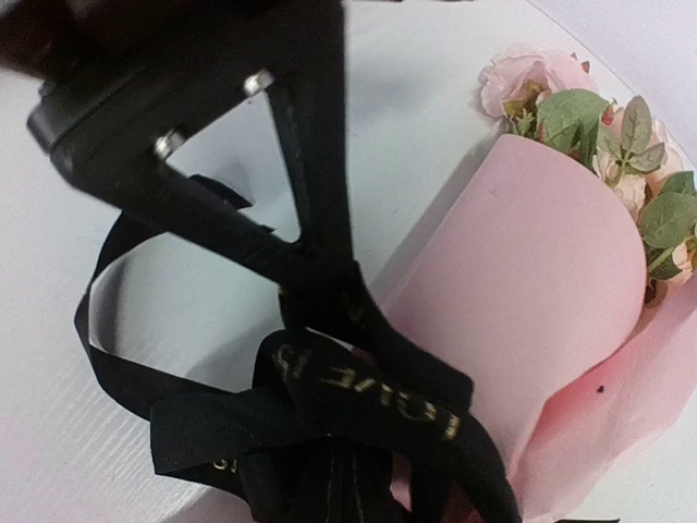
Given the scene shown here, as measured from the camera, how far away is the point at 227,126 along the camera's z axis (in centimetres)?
19.8

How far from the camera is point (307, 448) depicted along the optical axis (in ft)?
0.25

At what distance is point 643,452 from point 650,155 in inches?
7.94

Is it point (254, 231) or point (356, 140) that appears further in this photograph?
point (356, 140)

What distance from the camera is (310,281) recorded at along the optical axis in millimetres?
105

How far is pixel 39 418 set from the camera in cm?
13.1

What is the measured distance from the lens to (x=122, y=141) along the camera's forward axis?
2.30 inches

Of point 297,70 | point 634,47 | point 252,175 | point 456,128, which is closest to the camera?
point 297,70

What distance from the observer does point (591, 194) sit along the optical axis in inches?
4.06

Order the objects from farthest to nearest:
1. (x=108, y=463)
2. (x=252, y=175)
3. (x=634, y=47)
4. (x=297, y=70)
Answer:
(x=634, y=47), (x=252, y=175), (x=108, y=463), (x=297, y=70)

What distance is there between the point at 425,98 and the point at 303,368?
0.21 metres

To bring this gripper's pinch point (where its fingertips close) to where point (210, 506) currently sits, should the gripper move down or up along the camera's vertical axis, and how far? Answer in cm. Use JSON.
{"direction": "down", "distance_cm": 5.8}

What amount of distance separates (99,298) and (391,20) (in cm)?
28.6

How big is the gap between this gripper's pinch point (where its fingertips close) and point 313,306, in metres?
0.04

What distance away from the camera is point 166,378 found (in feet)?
0.49

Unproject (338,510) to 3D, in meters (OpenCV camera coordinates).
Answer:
(0.000, 0.049, 0.062)

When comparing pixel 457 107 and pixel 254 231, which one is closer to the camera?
pixel 254 231

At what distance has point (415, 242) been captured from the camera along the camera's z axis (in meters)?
0.20

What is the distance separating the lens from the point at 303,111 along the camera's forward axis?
0.08 metres

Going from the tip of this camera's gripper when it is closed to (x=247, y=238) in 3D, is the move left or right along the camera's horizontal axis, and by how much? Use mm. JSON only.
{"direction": "left", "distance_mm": 25}

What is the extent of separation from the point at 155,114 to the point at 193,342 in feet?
0.40

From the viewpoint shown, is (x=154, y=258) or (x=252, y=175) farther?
(x=252, y=175)

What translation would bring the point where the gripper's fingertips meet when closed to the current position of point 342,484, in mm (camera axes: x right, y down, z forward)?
(-2, -4, -23)

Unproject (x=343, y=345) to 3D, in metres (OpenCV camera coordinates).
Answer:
(0.001, 0.023, 0.100)

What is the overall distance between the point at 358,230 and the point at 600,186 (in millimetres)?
118

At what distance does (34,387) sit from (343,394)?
0.17 meters

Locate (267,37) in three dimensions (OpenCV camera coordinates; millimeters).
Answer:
(-14, -43, 63)
